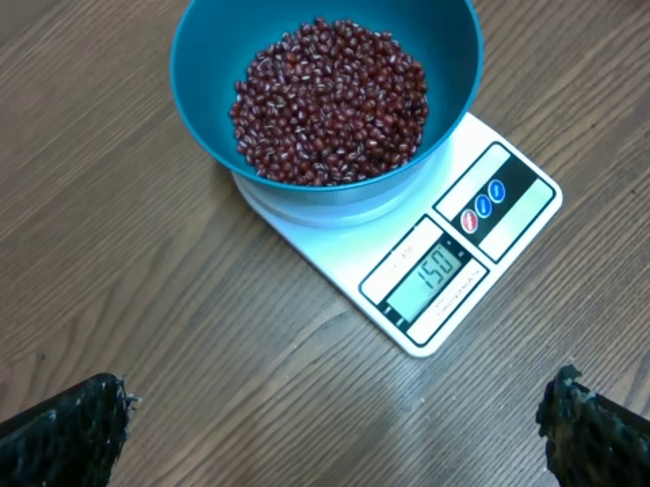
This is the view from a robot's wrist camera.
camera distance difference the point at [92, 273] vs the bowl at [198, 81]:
2.2 inches
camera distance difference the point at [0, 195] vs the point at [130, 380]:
2.1 inches
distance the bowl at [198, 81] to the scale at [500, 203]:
8.0 inches
